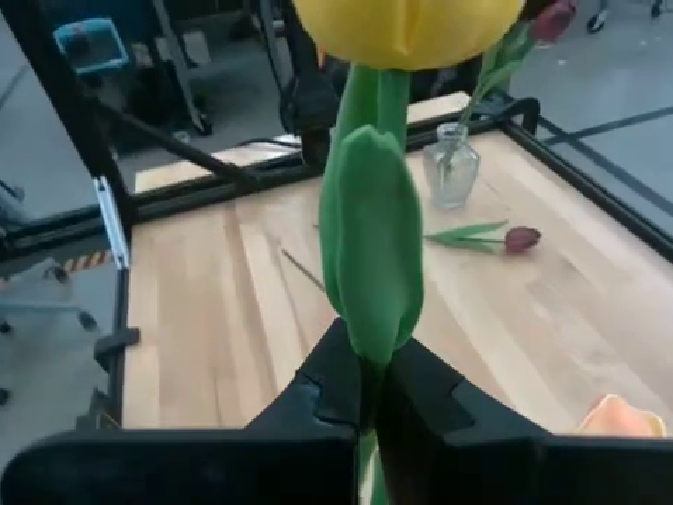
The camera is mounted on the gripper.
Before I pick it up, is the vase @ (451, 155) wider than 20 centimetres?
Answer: no
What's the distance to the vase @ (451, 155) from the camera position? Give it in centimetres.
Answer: 67.4
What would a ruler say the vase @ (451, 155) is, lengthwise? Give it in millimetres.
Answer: 130
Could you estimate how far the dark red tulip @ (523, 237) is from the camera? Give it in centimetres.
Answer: 62.7
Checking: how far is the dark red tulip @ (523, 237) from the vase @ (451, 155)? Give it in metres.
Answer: 0.158
